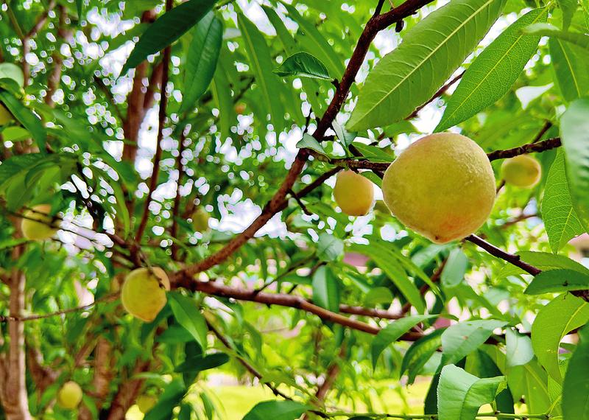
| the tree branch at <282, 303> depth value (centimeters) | 64 |
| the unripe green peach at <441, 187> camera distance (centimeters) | 32 |
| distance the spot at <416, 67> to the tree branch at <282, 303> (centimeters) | 37 |
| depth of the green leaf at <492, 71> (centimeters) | 32 |
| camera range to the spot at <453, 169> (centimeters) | 32 |
